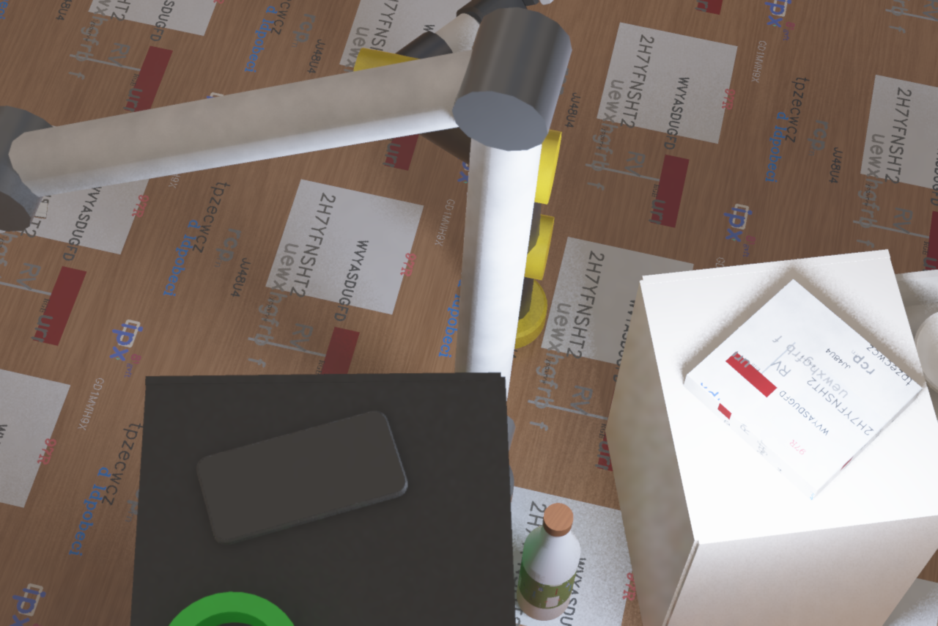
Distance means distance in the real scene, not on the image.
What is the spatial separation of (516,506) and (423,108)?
31.33 inches

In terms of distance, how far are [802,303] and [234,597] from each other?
69.1 centimetres

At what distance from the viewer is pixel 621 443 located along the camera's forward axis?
1.999 meters

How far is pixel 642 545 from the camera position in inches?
76.18

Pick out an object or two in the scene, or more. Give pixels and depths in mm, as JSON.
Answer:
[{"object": "box", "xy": [802, 388], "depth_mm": 1703}]

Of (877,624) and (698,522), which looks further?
(877,624)

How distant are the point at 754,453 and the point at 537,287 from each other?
51.2cm

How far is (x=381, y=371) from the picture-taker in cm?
212.7

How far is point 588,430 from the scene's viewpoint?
2.098 metres

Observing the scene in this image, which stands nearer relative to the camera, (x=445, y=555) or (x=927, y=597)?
(x=445, y=555)

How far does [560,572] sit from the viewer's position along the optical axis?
1.861 meters

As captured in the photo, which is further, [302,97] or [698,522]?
[698,522]

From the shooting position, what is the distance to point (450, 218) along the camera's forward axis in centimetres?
223.1

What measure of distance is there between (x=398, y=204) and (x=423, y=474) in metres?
0.882

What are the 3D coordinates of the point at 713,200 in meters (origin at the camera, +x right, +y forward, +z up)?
(0.307, 2.255, 0.141)

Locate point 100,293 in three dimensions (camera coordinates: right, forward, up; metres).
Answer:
(-0.444, 2.165, 0.023)

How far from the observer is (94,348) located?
6.987 ft

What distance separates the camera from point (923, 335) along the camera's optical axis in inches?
72.44
